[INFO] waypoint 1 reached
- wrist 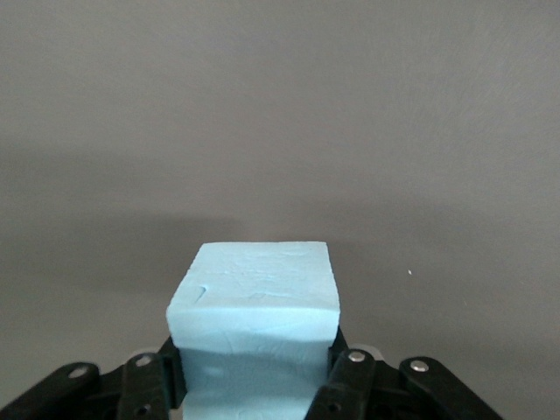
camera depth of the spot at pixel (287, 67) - 26.1 cm.
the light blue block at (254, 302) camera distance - 12.4 cm.
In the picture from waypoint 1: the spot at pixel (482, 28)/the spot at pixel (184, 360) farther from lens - The spot at pixel (482, 28).
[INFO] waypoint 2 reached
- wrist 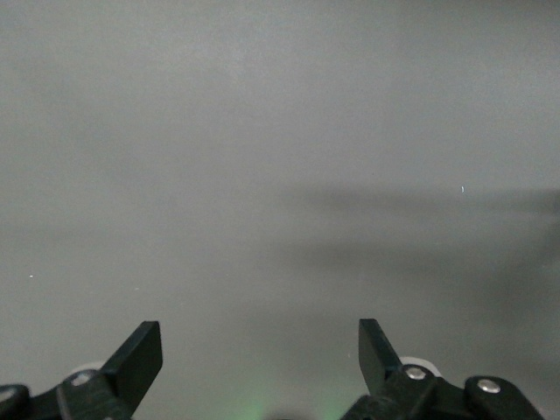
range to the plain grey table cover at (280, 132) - 49.3 cm.
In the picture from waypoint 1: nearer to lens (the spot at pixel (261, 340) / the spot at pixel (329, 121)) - The spot at pixel (261, 340).
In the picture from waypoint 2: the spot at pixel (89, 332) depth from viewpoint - 62.0 cm.
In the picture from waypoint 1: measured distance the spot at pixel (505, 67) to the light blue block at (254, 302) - 27.1 cm.
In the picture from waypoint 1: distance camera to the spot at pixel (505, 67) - 26.0 cm.
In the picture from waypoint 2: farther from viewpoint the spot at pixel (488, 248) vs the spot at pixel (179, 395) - The spot at pixel (179, 395).
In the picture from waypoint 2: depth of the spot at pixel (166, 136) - 50.5 cm.
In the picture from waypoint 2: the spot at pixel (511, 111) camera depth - 46.5 cm.
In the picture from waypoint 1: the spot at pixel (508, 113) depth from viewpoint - 27.0 cm.
